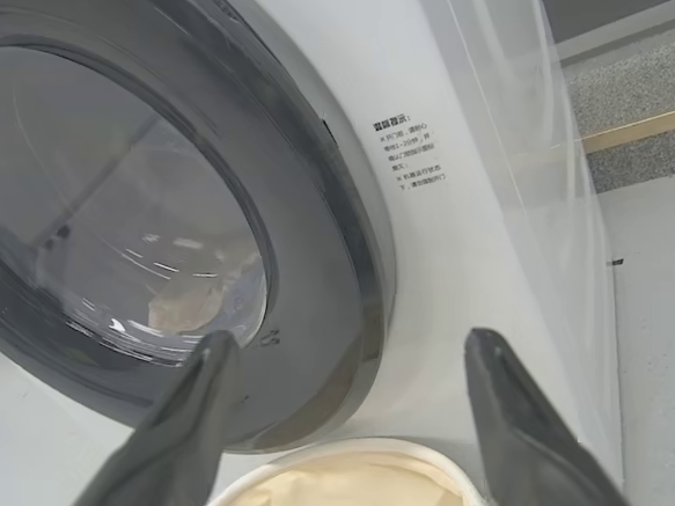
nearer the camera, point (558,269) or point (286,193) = Point (286,193)
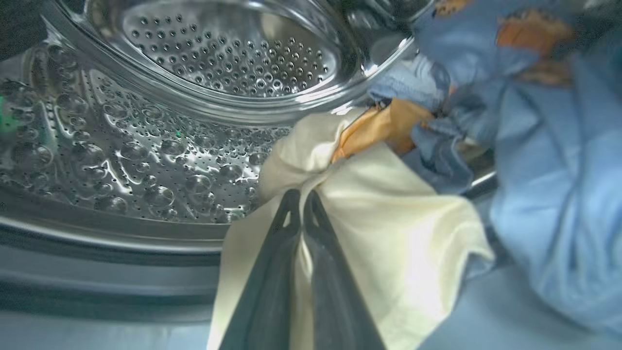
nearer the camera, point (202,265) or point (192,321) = Point (192,321)
